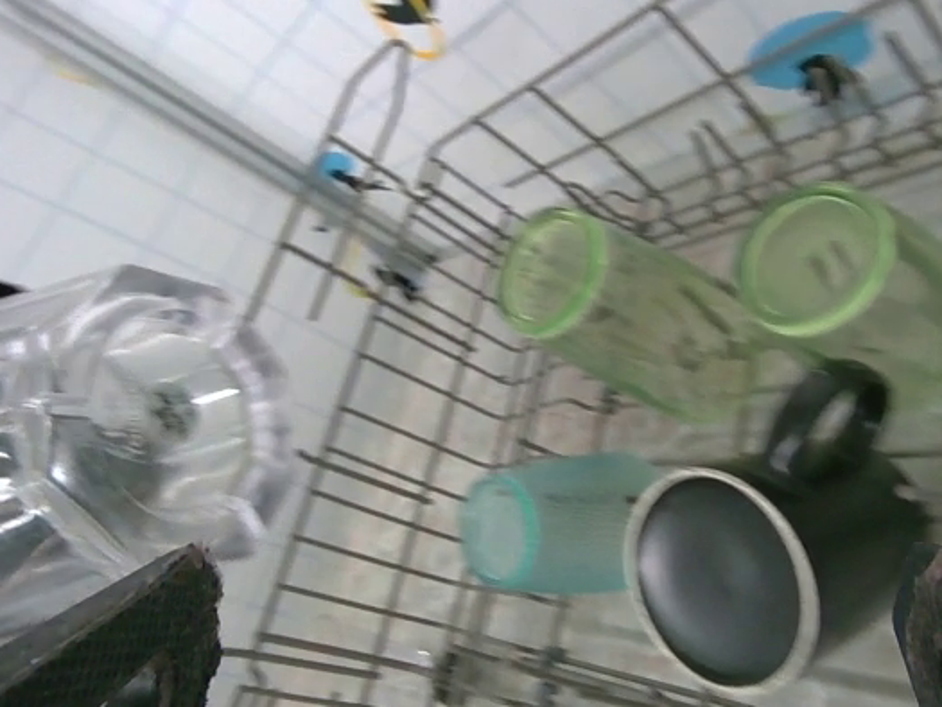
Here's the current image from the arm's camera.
> If a tape measure were stretched from the mug to the teal cup, which way would it unroll in the image, right or left?
left
> If the mug slides right in the image, does the sideways gap between it and the teal cup get smaller?
no
